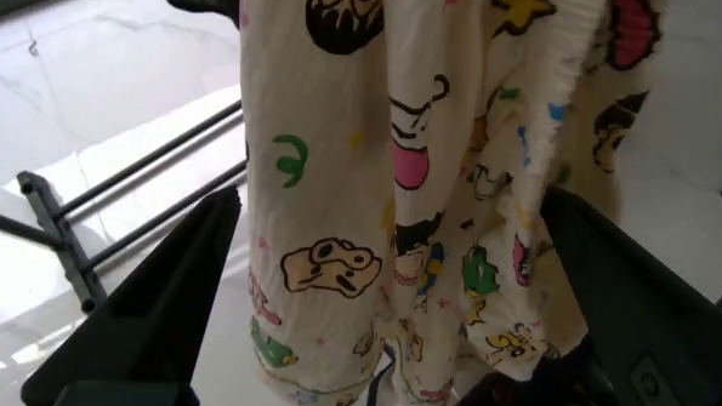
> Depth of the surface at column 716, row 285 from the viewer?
About 82.8 cm.
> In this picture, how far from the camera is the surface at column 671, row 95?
About 101.6 cm.
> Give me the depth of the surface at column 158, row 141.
About 90.5 cm.
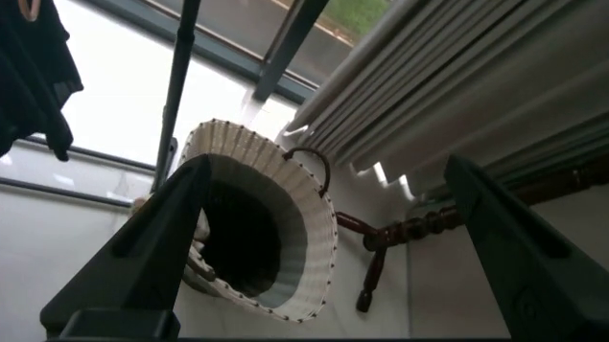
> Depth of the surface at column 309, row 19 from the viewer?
About 105.5 cm.
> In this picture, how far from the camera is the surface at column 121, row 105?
About 109.7 cm.
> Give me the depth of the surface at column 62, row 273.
About 86.3 cm.
